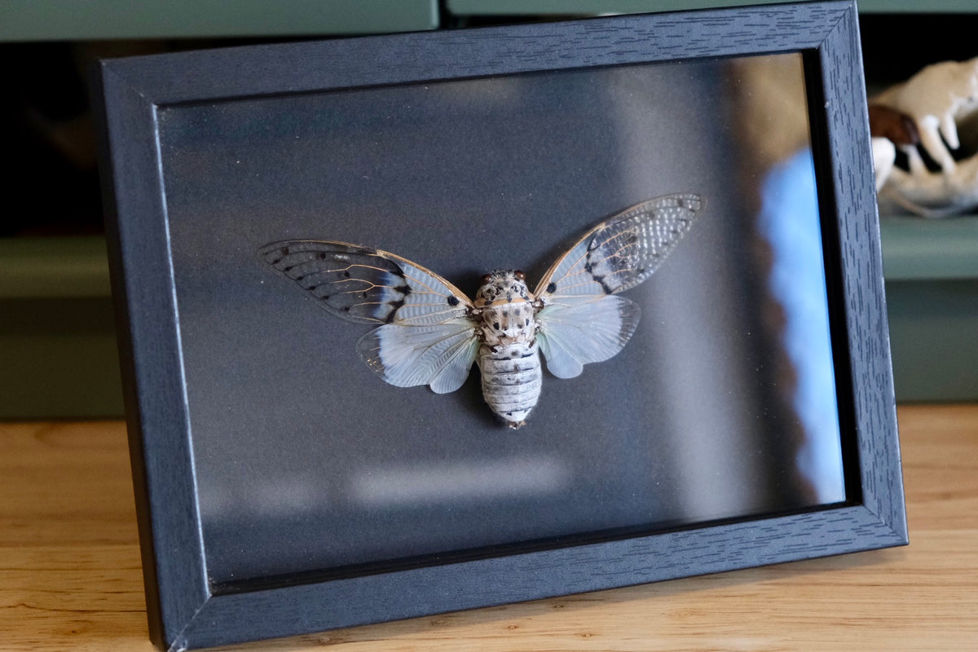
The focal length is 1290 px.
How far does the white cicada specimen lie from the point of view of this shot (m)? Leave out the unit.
0.273
